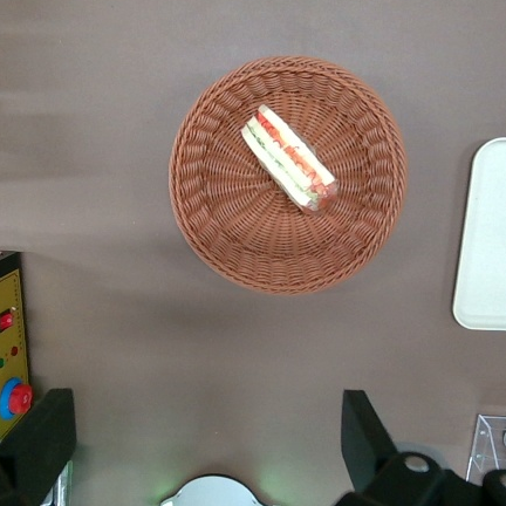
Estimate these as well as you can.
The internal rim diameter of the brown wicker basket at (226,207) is 276 mm.
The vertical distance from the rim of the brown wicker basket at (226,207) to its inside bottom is 48 mm.
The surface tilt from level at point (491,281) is 0°.
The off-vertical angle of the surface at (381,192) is 34°.
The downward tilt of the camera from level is 75°.
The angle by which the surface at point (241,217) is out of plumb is 87°.
